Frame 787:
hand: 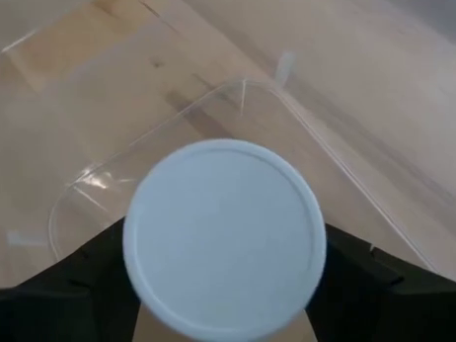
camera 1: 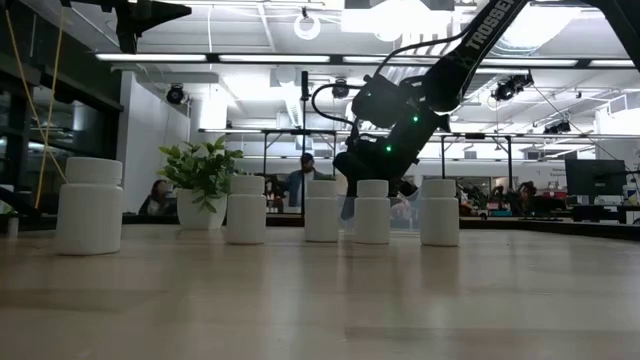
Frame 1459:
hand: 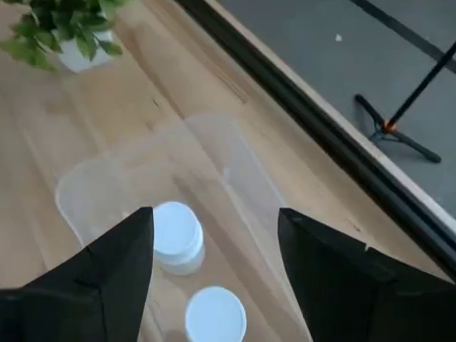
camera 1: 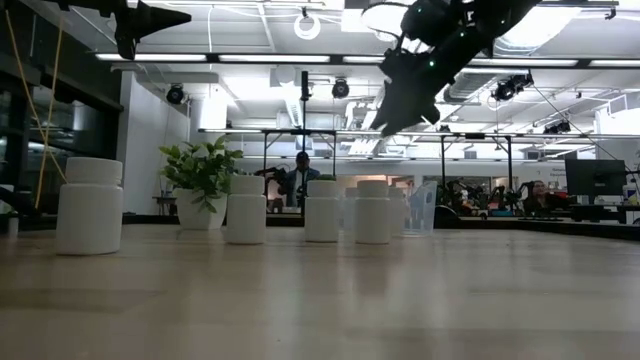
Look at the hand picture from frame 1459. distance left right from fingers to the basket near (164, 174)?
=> For the fingers to line up with the basket near (164, 174), the hand should shift 3.7 cm left.
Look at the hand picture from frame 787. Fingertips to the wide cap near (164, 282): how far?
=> The distance from the fingertips to the wide cap near (164, 282) is 4.6 cm.
